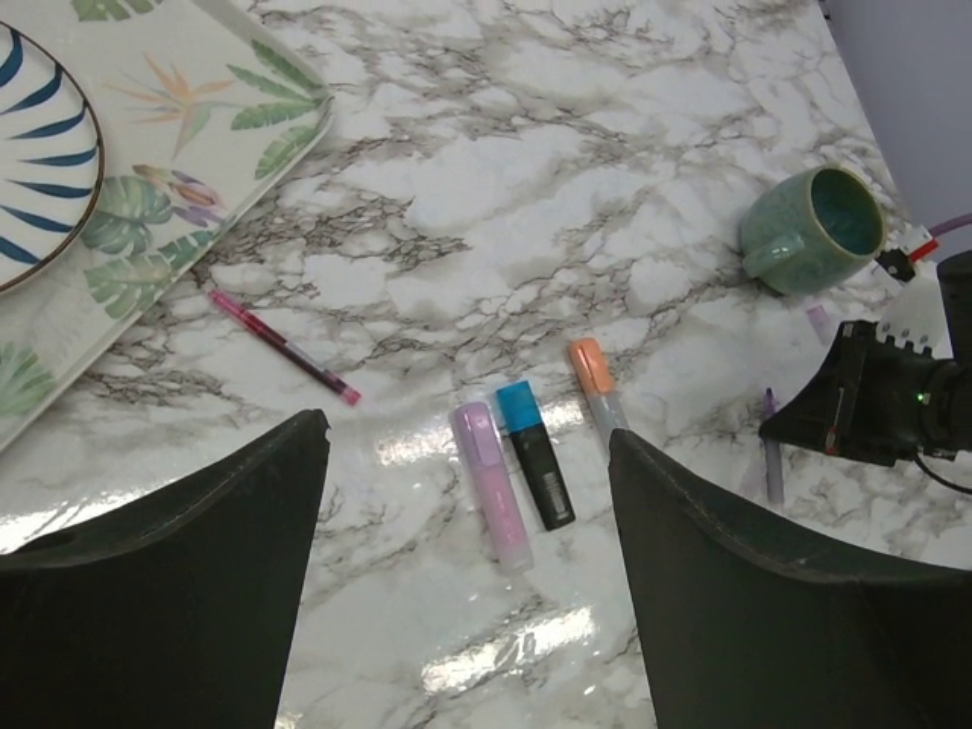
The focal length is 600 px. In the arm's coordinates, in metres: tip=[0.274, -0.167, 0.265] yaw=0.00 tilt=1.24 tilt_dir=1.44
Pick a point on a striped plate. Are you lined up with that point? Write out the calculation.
Striped plate: pixel (52, 148)
Where the gripper would land if lowered vertically: (338, 526)
Gap right in the picture ≈ -0.189 m
Gap up in the picture ≈ 0.212 m
Picture right, in the arm's axes = (cos(yaw), sin(yaw)) = (cos(0.00), sin(0.00)) = (1.000, 0.000)
Picture up, in the arm's axes = (-sin(yaw), cos(yaw)) = (0.000, 1.000)
Move = gap right · picture right + gap up · picture up = -0.189 · (1.000, 0.000) + 0.212 · (0.000, 1.000) = (-0.189, 0.212) m
Goal = tip + move = (0.274, -0.167) + (-0.189, 0.212) = (0.085, 0.045) m
Length of the move = √((-0.189)² + 0.212²) = 0.284 m
Lined up (within 0.02 m)? 0.284 ≥ 0.02, so no
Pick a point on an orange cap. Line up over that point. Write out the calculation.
Orange cap: pixel (596, 378)
Where the gripper would land if lowered vertically: (338, 526)
Gap right in the picture ≈ 0.178 m
Gap up in the picture ≈ 0.111 m
Picture right, in the arm's axes = (cos(yaw), sin(yaw)) = (cos(0.00), sin(0.00)) = (1.000, 0.000)
Picture up, in the arm's axes = (-sin(yaw), cos(yaw)) = (0.000, 1.000)
Move = gap right · picture right + gap up · picture up = 0.178 · (1.000, 0.000) + 0.111 · (0.000, 1.000) = (0.178, 0.111) m
Goal = tip + move = (0.274, -0.167) + (0.178, 0.111) = (0.452, -0.056) m
Length of the move = √(0.178² + 0.111²) = 0.210 m
Already lined up (within 0.02 m)? 0.210 ≥ 0.02, so no
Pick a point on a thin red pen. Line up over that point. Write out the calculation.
Thin red pen: pixel (261, 330)
Where the gripper would land if lowered vertically: (338, 526)
Gap right in the picture ≈ -0.059 m
Gap up in the picture ≈ 0.120 m
Picture right, in the arm's axes = (cos(yaw), sin(yaw)) = (cos(0.00), sin(0.00)) = (1.000, 0.000)
Picture up, in the arm's axes = (-sin(yaw), cos(yaw)) = (0.000, 1.000)
Move = gap right · picture right + gap up · picture up = -0.059 · (1.000, 0.000) + 0.120 · (0.000, 1.000) = (-0.059, 0.120) m
Goal = tip + move = (0.274, -0.167) + (-0.059, 0.120) = (0.215, -0.047) m
Length of the move = √((-0.059)² + 0.120²) = 0.134 m
Already lined up (within 0.02 m)? 0.134 ≥ 0.02, so no
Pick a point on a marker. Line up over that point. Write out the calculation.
Marker: pixel (521, 413)
Where the gripper would land if lowered vertically: (338, 526)
Gap right in the picture ≈ 0.118 m
Gap up in the picture ≈ 0.079 m
Picture right, in the arm's axes = (cos(yaw), sin(yaw)) = (cos(0.00), sin(0.00)) = (1.000, 0.000)
Picture up, in the arm's axes = (-sin(yaw), cos(yaw)) = (0.000, 1.000)
Move = gap right · picture right + gap up · picture up = 0.118 · (1.000, 0.000) + 0.079 · (0.000, 1.000) = (0.118, 0.079) m
Goal = tip + move = (0.274, -0.167) + (0.118, 0.079) = (0.392, -0.088) m
Length of the move = √(0.118² + 0.079²) = 0.142 m
Already lined up (within 0.02 m)? 0.142 ≥ 0.02, so no
